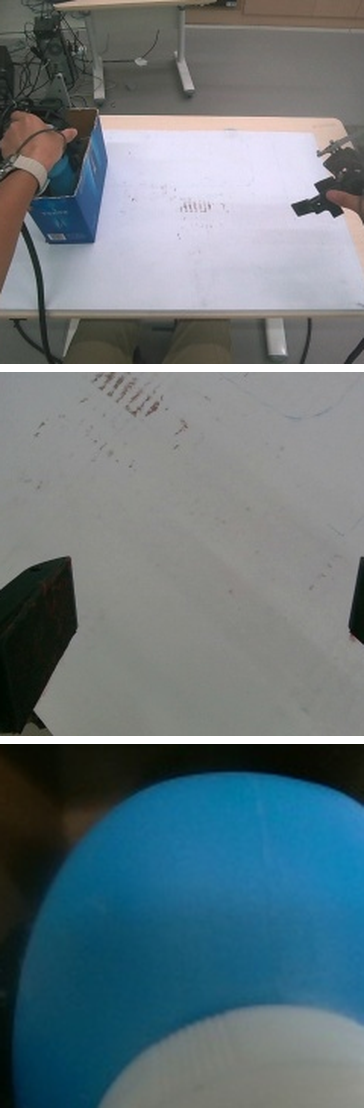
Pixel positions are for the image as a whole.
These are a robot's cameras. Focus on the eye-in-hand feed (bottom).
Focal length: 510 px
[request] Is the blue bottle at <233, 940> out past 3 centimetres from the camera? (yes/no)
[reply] Yes.
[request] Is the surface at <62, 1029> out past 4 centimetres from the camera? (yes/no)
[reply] Yes.
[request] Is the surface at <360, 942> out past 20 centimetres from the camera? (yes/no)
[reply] No.
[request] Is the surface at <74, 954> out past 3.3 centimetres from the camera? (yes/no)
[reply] Yes.
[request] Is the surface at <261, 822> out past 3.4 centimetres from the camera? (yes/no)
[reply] Yes.
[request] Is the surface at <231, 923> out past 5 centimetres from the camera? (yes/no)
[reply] Yes.
